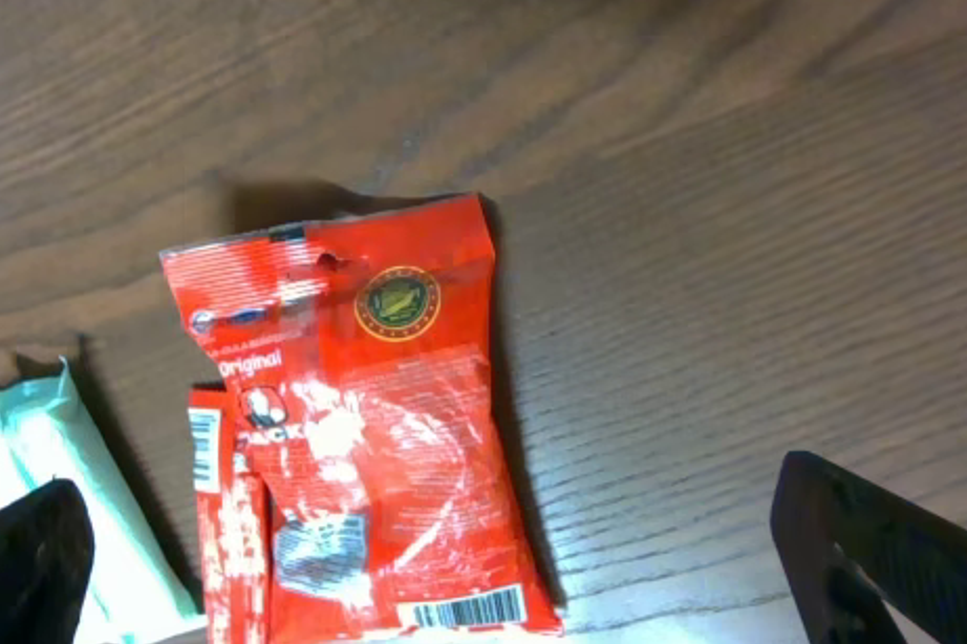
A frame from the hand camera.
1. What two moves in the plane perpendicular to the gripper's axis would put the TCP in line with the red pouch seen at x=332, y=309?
Move 2.8 cm to the left and 3.5 cm down.
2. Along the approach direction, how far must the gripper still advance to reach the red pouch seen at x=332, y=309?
Close to 13.4 cm.
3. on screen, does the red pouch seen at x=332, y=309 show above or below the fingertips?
The red pouch seen at x=332, y=309 appears above the fingertips in the picture.
